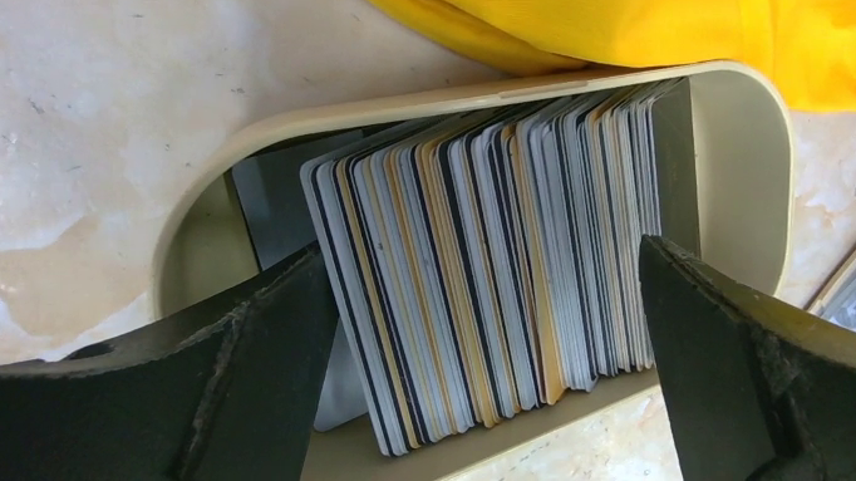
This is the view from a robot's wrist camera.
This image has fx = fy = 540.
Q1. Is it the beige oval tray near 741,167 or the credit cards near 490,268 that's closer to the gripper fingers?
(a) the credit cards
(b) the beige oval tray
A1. a

